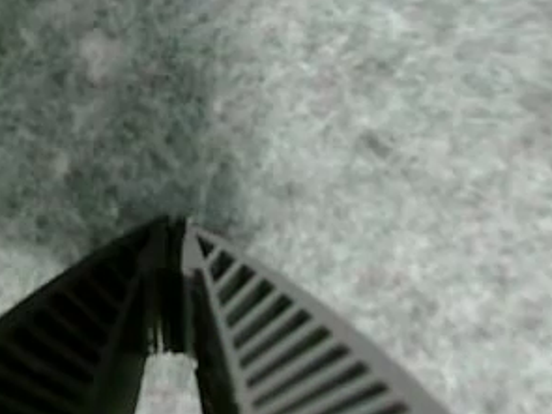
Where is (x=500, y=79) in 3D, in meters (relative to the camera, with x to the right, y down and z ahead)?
(0.031, -0.018, 0.121)

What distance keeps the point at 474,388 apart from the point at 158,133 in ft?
0.197

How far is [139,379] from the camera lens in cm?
11.8

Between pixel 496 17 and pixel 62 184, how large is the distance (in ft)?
0.211

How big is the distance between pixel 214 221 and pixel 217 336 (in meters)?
0.022

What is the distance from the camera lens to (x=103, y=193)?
11.8 cm

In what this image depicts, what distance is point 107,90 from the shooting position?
11.4 cm

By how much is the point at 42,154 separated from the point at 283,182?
3.4 centimetres

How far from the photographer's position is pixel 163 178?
11.9 centimetres

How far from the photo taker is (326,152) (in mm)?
120

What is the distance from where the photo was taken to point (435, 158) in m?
0.122

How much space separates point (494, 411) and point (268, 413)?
0.054 meters

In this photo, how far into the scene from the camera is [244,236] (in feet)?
0.402

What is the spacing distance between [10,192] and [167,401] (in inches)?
1.50

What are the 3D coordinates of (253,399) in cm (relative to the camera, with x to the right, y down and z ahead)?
(-0.2, 2.0, 9.3)

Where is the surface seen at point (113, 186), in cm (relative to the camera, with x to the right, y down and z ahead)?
(-2.3, -0.3, 11.8)

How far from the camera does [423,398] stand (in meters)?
0.093

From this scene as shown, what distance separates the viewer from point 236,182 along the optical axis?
0.394 ft
